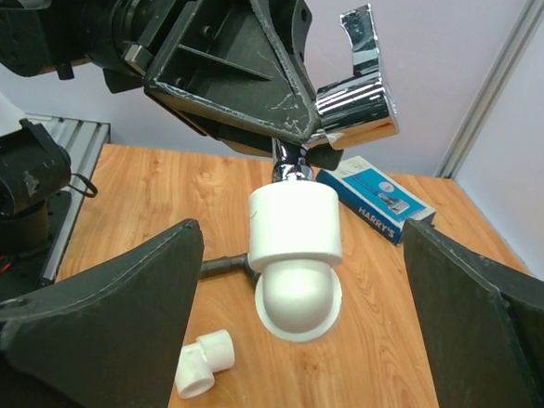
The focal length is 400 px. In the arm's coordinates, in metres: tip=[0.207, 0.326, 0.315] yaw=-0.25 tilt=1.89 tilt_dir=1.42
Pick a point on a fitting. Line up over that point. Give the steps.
Fitting: pixel (295, 241)
Spot straight below the gripper: (291, 230)
Offset right in the image: about 0.002 m
Offset up in the image: about -0.007 m
Image right, in the arm's axes = (cos(yaw), sin(yaw)) = (cos(-0.25), sin(-0.25)) = (0.969, -0.247)
Image up, in the arm's axes = (-sin(yaw), cos(yaw)) = (0.247, 0.969)
Move = offset right * image right + offset up * image up = 0.002 * (0.969, -0.247) + (-0.007) * (0.247, 0.969) = (0.000, -0.007) m
New position = tip + move = (0.207, 0.326) + (0.000, -0.007) = (0.207, 0.319) m
Distance to move = sqrt(0.000^2 + (-0.007)^2) = 0.007 m
Already lined up (within 0.02 m)? 0.007 < 0.02, so yes
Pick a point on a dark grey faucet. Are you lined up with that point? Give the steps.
Dark grey faucet: pixel (224, 265)
Spot straight below the gripper: (291, 230)
Offset right in the image: about -0.027 m
Offset up in the image: about 0.255 m (measured parallel to the ground, though from here the point appears below the landing spot)
Image right, in the arm's axes = (cos(yaw), sin(yaw)) = (cos(-0.25), sin(-0.25)) = (0.969, -0.247)
Image up, in the arm's axes = (-sin(yaw), cos(yaw)) = (0.247, 0.969)
Move = offset right * image right + offset up * image up = -0.027 * (0.969, -0.247) + 0.255 * (0.247, 0.969) = (0.037, 0.254) m
New position = tip + move = (0.207, 0.326) + (0.037, 0.254) = (0.244, 0.580) m
Distance to move = sqrt(0.037^2 + 0.254^2) = 0.257 m
Lined up (within 0.02 m)? 0.257 >= 0.02, so no
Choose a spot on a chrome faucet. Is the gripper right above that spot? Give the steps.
Chrome faucet: pixel (353, 110)
Spot straight below the gripper: (291, 230)
Offset right in the image: about 0.014 m
Offset up in the image: about 0.035 m
Image right, in the arm's axes = (cos(yaw), sin(yaw)) = (cos(-0.25), sin(-0.25)) = (0.969, -0.247)
Image up, in the arm's axes = (-sin(yaw), cos(yaw)) = (0.247, 0.969)
Move = offset right * image right + offset up * image up = 0.014 * (0.969, -0.247) + 0.035 * (0.247, 0.969) = (0.022, 0.030) m
New position = tip + move = (0.207, 0.326) + (0.022, 0.030) = (0.229, 0.356) m
Distance to move = sqrt(0.022^2 + 0.030^2) = 0.037 m
Lined up (within 0.02 m)? 0.037 >= 0.02, so no
